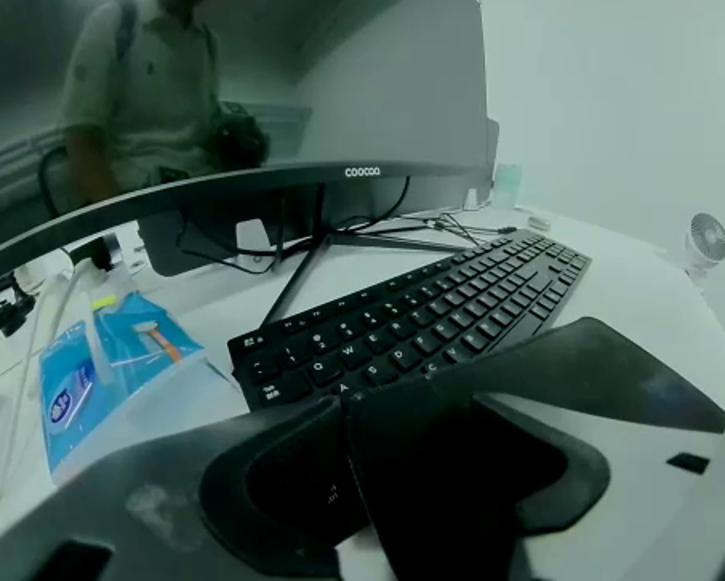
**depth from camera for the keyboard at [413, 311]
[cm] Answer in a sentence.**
Relative to the camera, the keyboard at [413, 311] sits at a depth of 17.4 cm.

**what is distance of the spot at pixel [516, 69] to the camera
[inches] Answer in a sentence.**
The distance between the lens and the spot at pixel [516, 69] is 21.2 in.

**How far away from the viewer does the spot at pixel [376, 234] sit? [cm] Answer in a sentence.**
The distance between the lens and the spot at pixel [376, 234] is 38.9 cm.

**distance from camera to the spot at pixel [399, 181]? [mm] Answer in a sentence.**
Seen from the camera, the spot at pixel [399, 181] lies at a depth of 412 mm.

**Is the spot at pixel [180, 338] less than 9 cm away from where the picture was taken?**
Nope.

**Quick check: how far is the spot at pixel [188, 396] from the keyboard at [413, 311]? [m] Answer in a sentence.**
The real-world distance between the spot at pixel [188, 396] and the keyboard at [413, 311] is approximately 0.148 m.

